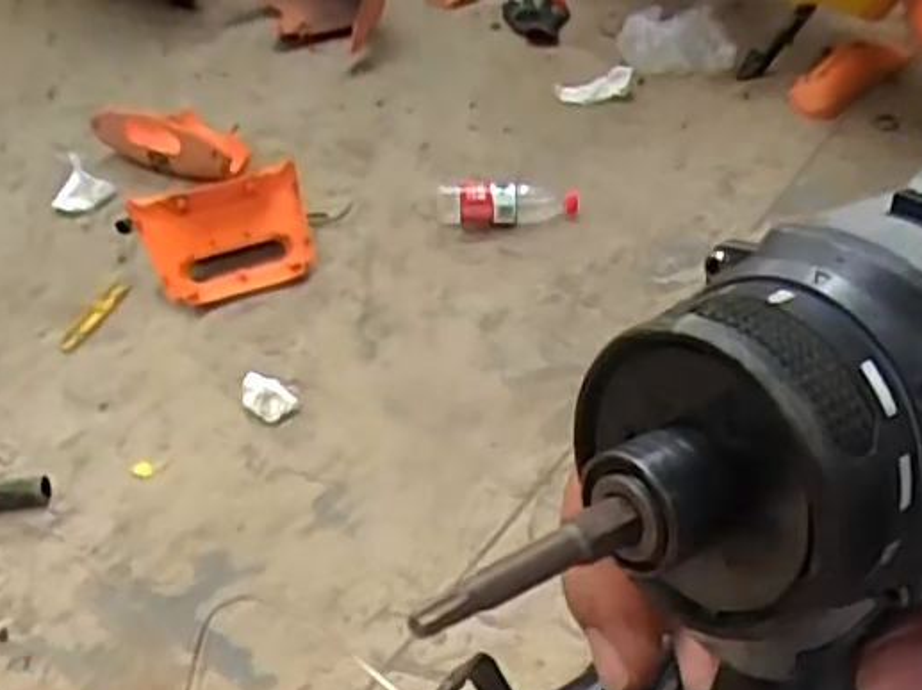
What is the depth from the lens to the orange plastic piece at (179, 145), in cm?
171.5
